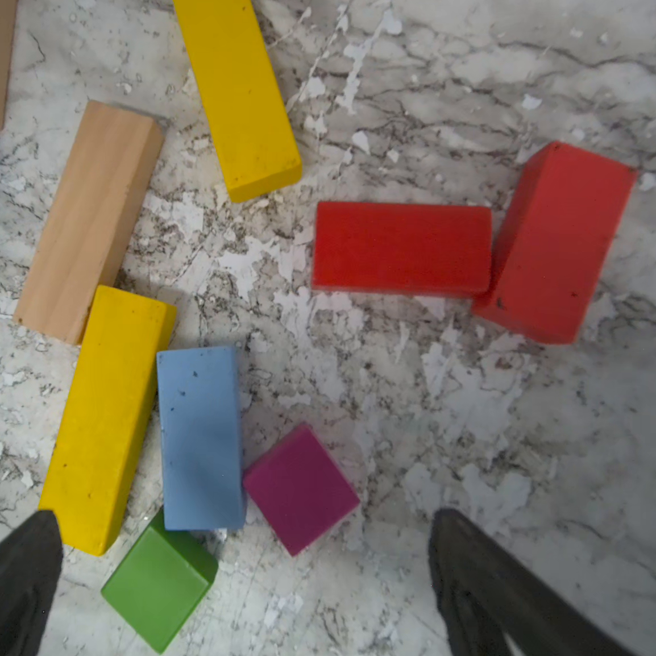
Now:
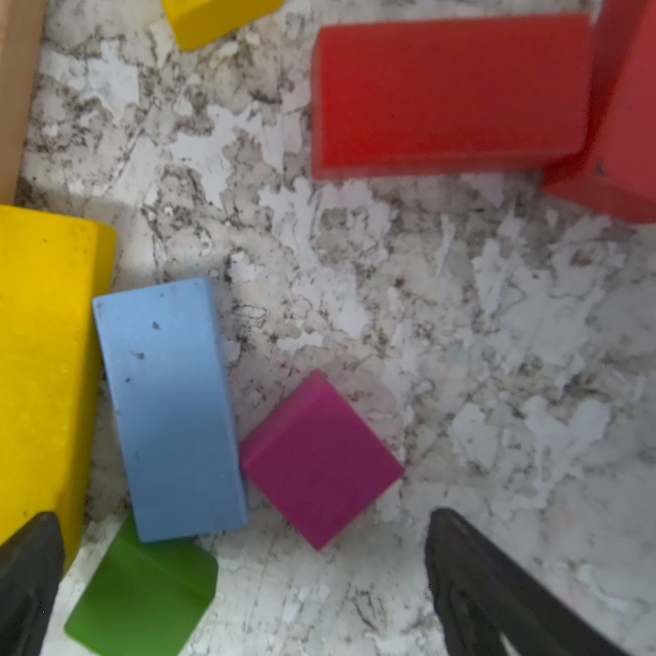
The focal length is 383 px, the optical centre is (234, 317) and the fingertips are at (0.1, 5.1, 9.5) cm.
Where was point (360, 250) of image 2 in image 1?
[341, 339]
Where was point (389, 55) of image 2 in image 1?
[360, 222]
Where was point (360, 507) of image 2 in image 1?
[328, 527]
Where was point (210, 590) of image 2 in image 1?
[210, 578]
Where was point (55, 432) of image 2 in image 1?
[119, 439]
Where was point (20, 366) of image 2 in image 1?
[104, 391]
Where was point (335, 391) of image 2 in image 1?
[316, 439]
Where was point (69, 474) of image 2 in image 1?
[122, 472]
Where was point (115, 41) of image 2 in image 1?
[192, 192]
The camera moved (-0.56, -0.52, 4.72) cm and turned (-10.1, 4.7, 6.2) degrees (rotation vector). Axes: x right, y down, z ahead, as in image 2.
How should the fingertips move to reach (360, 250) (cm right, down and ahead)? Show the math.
In image 1: (341, 339)
Lens distortion: small
Corrected for the turn = (341, 339) rotated by (10.1, -4.7, -6.2) degrees = (307, 262)
Shift in x = 307 - 360 = -53 px
Pixels from centre = 307 - 234 = 73 px
Depth = (focal length × move right - pixels from centre × move ahead) / shift = (383 × (-0.56) - 73 × 4.72) / (-53) = (-214.48 - 344.56) / (-53) = -559.04 / (-53) = 10.5 cm
Right of the camera = (x - centre x) × depth / focal length = (360 - 234) × 10.5 / 383 = 3.5 cm
Down from the camera = (y - centre y) × depth / focal length = (250 - 317) × 10.5 / 383 = -1.8 cm
Offset = (right, down, depth) - fingertips = (3.5, -1.8, 10.5) - (0.1, 5.1, 9.5) = (3.4, -6.9, 1.0) cm
Between the fingers? no
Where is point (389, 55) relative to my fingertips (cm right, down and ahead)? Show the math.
In image 1: (360, 222)
Lens distortion: small, but non-square pixels can throw off triangulation
Depth ≈ 8.7 cm
Right of the camera ≈ 3.5 cm
Down from the camera ≈ -5.5 cm
Offset = (right, down, depth) - fingertips = (3.5, -5.5, 8.7) - (0.1, 5.1, 9.5) = (3.4, -10.6, -0.8) cm
Between the fingers? no
